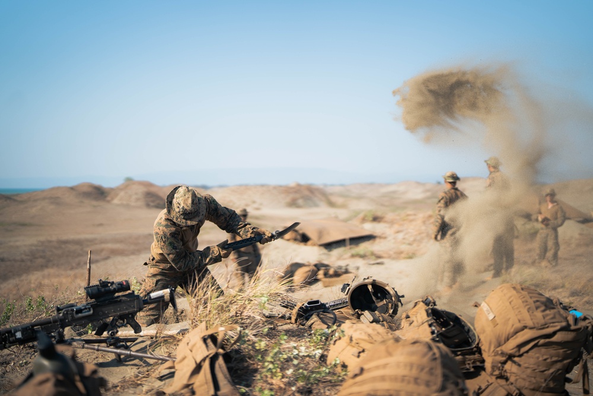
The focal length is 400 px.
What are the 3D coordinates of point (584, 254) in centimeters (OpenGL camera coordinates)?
(541, -107, -757)

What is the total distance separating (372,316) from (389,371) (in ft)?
4.52

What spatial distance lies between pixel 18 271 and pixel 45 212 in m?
9.12

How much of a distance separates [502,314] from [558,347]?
409mm

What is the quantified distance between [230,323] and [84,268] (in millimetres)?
8779

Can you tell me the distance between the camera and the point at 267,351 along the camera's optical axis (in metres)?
3.52

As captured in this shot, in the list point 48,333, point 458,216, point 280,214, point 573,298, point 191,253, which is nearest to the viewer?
point 48,333

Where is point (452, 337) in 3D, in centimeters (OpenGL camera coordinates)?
(132, -118, -343)

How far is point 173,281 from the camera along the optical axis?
4.85m

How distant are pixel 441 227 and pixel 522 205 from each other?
1669 millimetres

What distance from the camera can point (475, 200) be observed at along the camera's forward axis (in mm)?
7594

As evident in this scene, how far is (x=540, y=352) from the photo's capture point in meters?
2.95

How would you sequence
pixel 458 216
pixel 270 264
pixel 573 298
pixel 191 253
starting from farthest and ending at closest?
pixel 270 264, pixel 458 216, pixel 573 298, pixel 191 253

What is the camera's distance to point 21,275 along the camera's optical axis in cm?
973

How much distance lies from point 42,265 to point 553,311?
11.7 m

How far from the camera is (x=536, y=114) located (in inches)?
304

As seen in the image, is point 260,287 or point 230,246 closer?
point 260,287

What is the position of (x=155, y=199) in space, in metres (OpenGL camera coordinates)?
(-8.47, -0.11, -24.27)

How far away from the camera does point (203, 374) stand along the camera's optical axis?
9.58ft

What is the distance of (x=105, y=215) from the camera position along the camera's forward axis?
19.6m

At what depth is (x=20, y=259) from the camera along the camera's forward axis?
36.2 feet

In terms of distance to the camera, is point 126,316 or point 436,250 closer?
point 126,316

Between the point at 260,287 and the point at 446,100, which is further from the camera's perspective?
the point at 446,100
